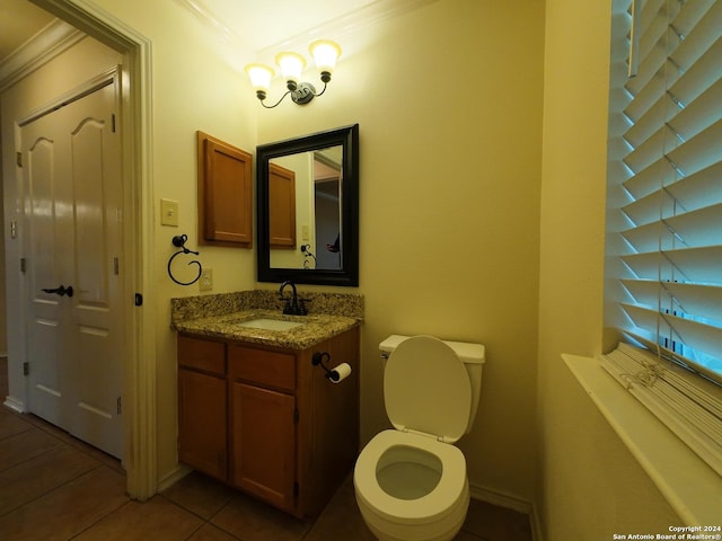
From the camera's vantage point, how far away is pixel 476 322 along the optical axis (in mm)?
1356

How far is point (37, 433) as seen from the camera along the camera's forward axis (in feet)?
5.89

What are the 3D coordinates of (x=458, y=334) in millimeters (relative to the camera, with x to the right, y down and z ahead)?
(482, 315, 1390)

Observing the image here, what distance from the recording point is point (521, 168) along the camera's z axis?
1.27 m

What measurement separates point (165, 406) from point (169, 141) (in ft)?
4.36

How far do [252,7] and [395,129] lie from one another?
1.01m

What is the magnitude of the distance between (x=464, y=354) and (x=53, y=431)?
8.54 ft

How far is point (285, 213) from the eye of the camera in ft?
5.94

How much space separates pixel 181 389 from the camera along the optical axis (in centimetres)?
145

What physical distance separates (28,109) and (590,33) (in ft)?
10.3

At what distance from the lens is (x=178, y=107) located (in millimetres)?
1435

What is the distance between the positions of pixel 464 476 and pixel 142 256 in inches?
62.9

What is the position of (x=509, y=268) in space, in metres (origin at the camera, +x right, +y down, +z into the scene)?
(0.68, -0.01, 1.30)

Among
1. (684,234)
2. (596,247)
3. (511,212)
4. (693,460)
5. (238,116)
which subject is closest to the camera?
(693,460)

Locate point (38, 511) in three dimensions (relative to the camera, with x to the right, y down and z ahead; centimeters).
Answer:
(-145, 108, 126)

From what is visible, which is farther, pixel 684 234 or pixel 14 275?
pixel 14 275

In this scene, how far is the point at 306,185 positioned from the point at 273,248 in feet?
1.52

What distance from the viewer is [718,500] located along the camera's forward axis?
305 mm

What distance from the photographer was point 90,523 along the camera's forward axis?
121 centimetres

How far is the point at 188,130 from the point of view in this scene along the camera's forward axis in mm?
1486

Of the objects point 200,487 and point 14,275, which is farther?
point 14,275

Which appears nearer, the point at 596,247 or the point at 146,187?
the point at 596,247

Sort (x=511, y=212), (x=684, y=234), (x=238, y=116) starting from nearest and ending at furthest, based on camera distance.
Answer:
1. (x=684, y=234)
2. (x=511, y=212)
3. (x=238, y=116)
